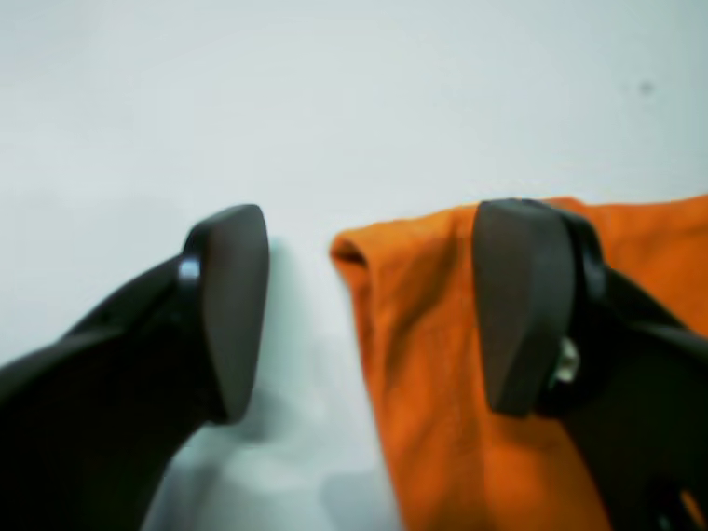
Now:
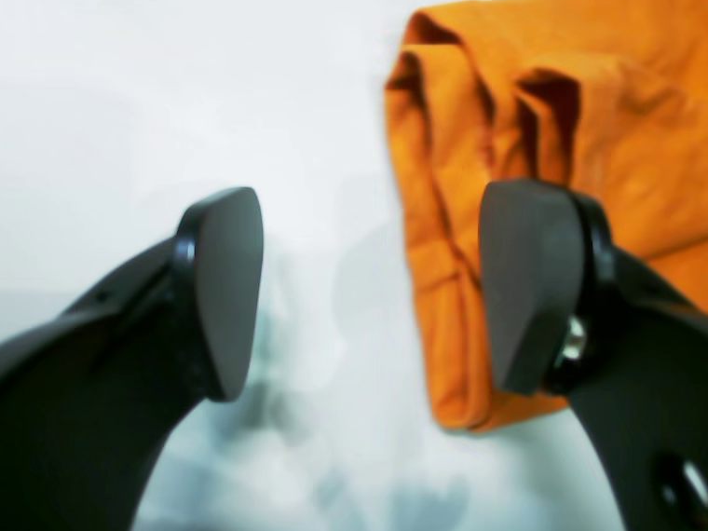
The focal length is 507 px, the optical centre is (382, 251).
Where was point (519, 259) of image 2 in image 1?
on the gripper
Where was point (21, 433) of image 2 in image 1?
on the gripper
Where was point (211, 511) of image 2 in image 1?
out of view
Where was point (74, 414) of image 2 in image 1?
on the gripper
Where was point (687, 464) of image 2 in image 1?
on the gripper
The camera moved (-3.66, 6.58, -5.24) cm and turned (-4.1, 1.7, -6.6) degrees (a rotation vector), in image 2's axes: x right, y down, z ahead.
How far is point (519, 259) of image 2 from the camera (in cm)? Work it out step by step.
Match in image 1: it moves with the camera, so can't triangulate
Depth: about 9.0 cm
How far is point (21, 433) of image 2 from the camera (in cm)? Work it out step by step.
Match in image 1: it moves with the camera, so can't triangulate
Depth: about 5.8 cm
